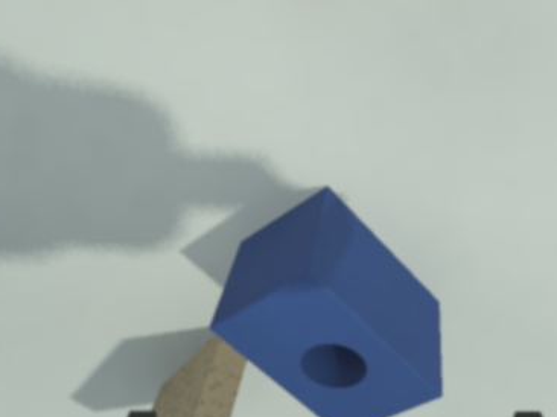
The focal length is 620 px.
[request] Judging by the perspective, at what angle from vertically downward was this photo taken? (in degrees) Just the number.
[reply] 38
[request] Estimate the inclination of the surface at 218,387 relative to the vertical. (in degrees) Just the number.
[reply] 0
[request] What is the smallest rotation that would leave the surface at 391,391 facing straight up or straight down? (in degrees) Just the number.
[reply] 0
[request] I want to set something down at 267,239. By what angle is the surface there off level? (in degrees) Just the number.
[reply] 90
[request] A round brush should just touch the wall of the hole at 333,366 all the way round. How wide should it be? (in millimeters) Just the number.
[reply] 20
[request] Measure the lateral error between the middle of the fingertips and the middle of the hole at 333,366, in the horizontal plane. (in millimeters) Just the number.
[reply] 43
